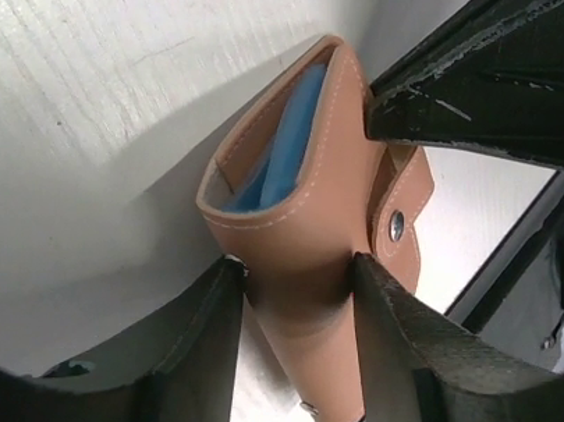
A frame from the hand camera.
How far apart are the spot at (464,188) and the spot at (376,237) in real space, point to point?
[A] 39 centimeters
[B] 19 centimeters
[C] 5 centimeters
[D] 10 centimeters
[D]
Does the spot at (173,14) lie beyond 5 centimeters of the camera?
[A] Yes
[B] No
[A]
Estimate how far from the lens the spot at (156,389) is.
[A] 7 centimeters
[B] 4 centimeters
[A]
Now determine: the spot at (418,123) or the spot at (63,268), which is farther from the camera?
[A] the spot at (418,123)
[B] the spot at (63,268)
[A]
